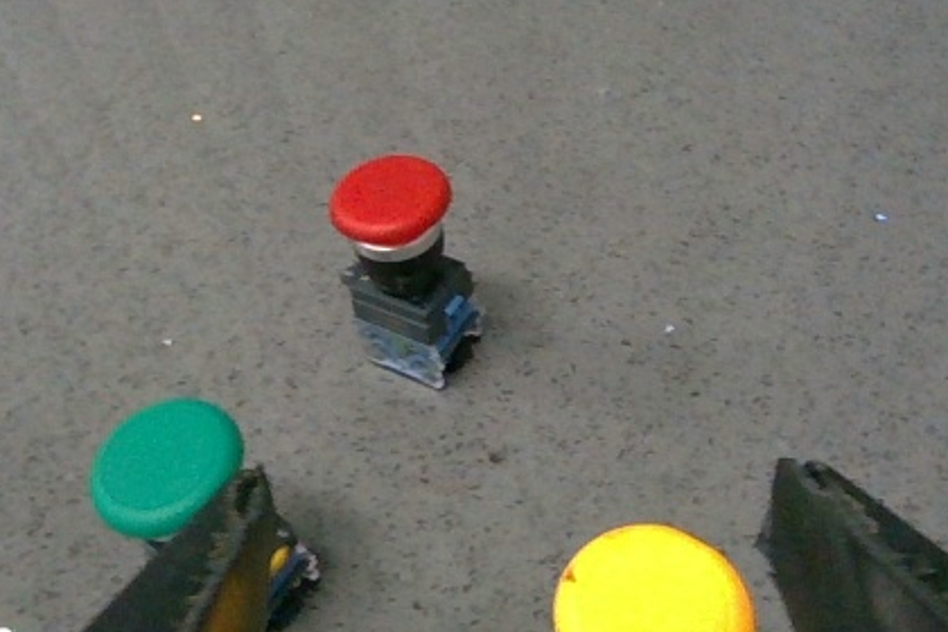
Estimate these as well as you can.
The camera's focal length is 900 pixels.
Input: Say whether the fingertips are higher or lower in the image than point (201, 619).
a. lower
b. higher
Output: b
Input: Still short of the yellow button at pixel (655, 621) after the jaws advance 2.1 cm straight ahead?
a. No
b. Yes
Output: b
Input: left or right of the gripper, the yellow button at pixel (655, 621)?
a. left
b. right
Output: b
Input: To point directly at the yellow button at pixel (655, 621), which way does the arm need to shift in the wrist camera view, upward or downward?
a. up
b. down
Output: b
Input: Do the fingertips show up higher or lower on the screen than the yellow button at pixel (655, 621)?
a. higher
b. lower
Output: a
